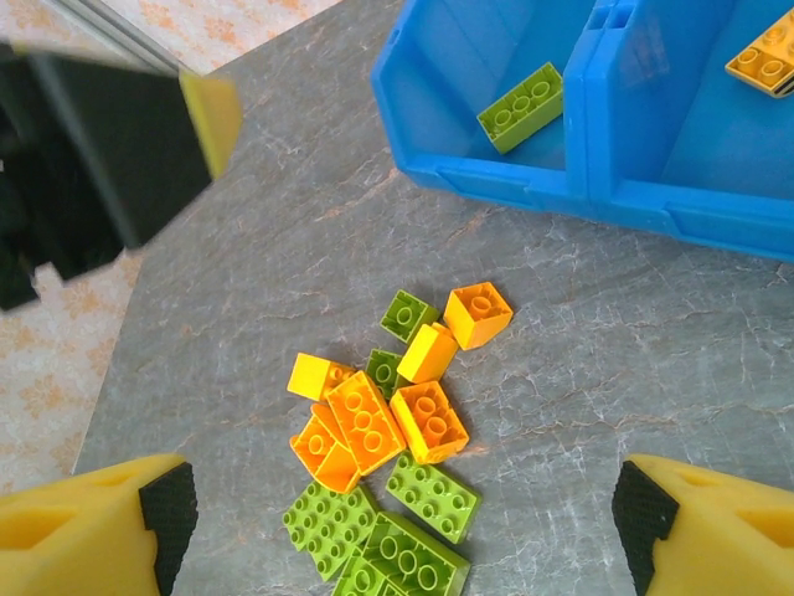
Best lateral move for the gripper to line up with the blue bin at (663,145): right.
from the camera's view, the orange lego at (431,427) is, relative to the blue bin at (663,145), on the left.
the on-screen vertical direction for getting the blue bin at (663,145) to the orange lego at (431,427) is down
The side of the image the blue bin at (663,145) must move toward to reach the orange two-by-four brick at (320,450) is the left.
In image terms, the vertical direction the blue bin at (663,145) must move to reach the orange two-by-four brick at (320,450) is down.
